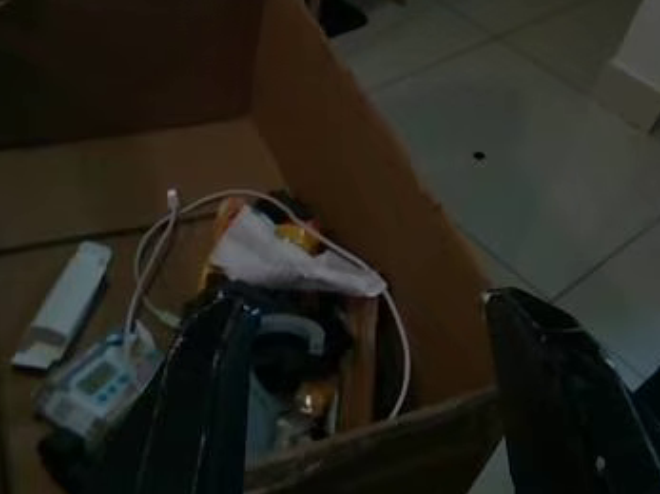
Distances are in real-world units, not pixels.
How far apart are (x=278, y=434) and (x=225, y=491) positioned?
42.7cm

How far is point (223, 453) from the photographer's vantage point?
0.08 meters

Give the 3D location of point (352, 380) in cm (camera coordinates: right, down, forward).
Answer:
(1.6, 9.4, 55.6)

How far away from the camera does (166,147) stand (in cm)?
73.8

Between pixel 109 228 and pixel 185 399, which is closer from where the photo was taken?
pixel 185 399

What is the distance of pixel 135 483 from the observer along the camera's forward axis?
73 millimetres

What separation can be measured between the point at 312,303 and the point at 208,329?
0.47 meters

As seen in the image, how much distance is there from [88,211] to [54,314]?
12.4 centimetres

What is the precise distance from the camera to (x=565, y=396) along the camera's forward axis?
3.29 inches

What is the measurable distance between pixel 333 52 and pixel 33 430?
35.3 centimetres

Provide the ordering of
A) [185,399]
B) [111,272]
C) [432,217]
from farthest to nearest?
[111,272], [432,217], [185,399]

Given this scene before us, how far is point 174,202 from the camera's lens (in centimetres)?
67.8

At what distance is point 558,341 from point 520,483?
0.02m

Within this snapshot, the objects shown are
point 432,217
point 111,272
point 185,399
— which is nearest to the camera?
point 185,399

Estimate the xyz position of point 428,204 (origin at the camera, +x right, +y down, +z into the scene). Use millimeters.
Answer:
(65, -28, 514)

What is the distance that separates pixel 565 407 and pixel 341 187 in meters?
0.54

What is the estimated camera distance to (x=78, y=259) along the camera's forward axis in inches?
24.31

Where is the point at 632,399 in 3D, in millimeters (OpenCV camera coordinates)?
(32, 16, 83)

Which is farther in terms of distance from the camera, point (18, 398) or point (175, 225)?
point (175, 225)

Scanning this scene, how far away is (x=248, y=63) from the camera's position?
2.422 feet

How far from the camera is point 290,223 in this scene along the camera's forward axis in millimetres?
650

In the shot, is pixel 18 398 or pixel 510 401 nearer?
pixel 510 401

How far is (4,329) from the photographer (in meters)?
0.58
